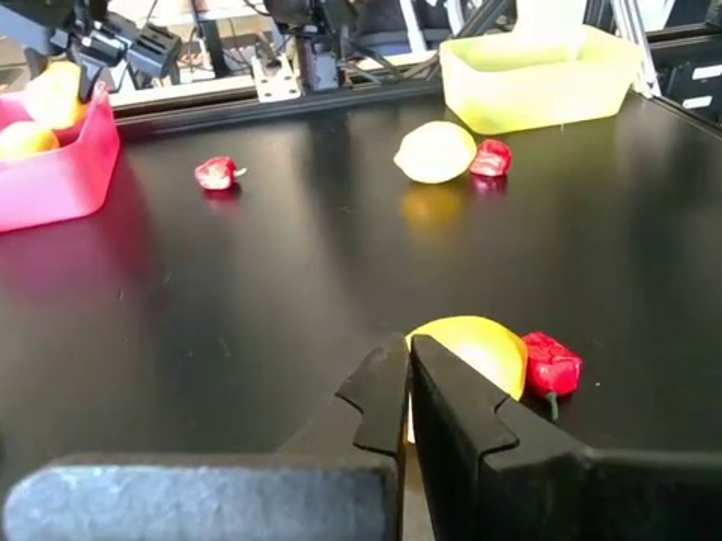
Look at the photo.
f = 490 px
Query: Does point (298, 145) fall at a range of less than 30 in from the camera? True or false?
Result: true
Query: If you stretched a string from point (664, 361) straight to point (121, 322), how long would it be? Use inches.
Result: approx. 13.4 in
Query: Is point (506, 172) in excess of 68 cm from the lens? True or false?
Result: false
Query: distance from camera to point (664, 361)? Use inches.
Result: approx. 10.7 in
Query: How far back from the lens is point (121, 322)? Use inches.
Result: approx. 13.1 in
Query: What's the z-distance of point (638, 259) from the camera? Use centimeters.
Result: approx. 34.0 cm
